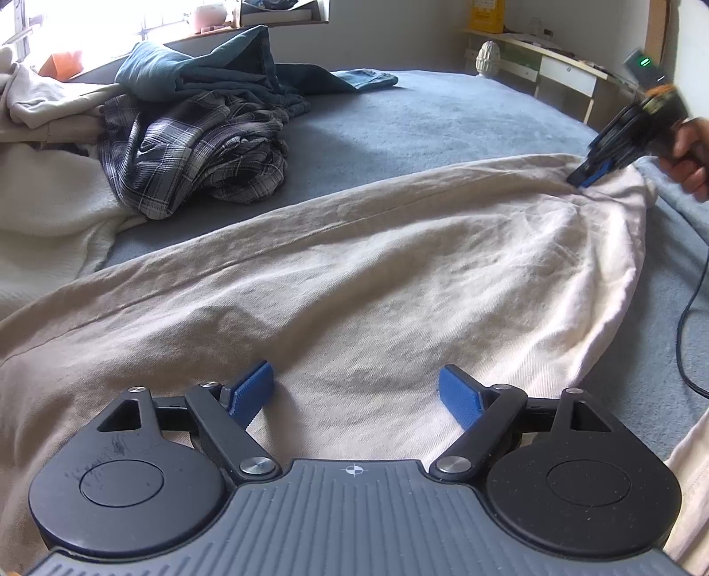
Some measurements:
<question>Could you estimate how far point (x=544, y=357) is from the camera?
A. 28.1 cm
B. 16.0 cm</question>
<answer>B</answer>
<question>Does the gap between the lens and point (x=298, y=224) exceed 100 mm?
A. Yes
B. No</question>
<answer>A</answer>
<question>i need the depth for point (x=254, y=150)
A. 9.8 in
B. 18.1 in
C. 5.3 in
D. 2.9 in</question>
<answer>A</answer>
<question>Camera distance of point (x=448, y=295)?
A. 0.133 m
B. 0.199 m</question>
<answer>B</answer>
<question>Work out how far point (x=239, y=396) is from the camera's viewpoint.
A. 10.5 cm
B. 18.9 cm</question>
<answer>A</answer>
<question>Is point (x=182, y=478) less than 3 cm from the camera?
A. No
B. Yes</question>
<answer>A</answer>
